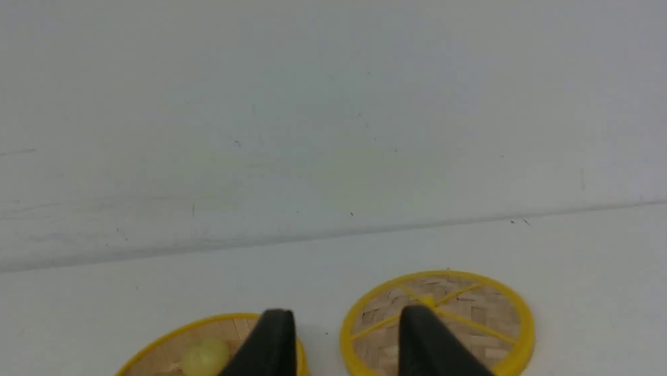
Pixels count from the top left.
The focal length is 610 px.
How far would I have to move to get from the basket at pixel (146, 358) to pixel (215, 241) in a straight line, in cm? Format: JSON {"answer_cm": 36.2}
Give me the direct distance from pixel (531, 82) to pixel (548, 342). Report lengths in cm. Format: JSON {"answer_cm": 35.5}
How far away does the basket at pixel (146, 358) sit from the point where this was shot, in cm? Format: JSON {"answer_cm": 71.0}
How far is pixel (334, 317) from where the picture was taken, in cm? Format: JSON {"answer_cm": 79.4}
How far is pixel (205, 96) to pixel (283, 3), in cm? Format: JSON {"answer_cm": 19.4}
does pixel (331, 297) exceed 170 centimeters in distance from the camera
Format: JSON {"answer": false}
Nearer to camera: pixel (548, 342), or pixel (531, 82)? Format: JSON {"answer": "pixel (548, 342)"}
